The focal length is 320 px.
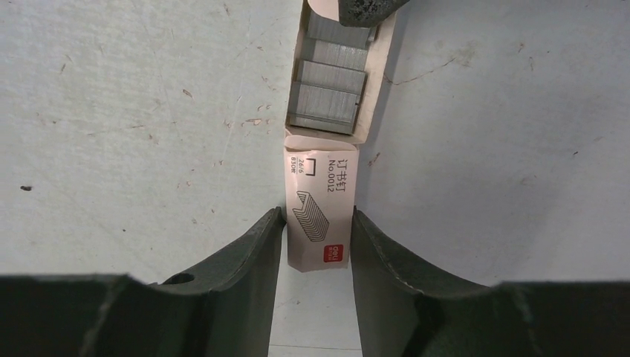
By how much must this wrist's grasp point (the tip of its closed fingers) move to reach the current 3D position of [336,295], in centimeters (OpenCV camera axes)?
(1.2, 4.7, 2.5)

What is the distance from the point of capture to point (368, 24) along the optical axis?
0.354 feet

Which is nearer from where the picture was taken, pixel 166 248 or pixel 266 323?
pixel 266 323

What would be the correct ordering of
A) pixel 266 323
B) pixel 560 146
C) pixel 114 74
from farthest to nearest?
1. pixel 560 146
2. pixel 114 74
3. pixel 266 323

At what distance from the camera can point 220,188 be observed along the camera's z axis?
14.6 cm

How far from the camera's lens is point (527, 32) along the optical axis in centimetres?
12.9

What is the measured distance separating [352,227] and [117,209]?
0.108m

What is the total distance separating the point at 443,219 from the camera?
0.161 metres

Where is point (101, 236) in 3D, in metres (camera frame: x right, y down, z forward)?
(-0.103, 0.028, 0.152)

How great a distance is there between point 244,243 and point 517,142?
0.131 metres

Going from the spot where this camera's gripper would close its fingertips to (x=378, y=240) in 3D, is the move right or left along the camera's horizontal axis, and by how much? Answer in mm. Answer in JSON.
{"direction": "right", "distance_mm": 21}

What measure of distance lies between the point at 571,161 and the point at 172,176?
0.188 metres

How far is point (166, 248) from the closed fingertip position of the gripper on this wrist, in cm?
7.5

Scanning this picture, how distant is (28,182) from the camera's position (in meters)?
0.139

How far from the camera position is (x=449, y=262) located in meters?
0.171

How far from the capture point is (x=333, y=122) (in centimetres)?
13.2

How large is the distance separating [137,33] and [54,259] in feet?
0.385

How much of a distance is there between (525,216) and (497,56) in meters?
0.083

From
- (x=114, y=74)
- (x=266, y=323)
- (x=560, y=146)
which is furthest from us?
(x=560, y=146)

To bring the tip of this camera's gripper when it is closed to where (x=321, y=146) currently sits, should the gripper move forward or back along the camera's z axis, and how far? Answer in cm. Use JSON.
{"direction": "back", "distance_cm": 2.4}

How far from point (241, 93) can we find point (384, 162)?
2.73 inches

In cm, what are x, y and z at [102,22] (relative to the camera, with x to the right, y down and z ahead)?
(-8.0, -5.8, 11.8)

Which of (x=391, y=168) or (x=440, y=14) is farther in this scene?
(x=391, y=168)

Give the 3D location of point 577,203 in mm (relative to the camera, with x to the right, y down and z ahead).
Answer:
(133, 13, 163)

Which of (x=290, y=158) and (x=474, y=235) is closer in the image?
(x=290, y=158)

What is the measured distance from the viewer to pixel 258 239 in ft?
0.340

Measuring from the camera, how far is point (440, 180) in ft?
0.500
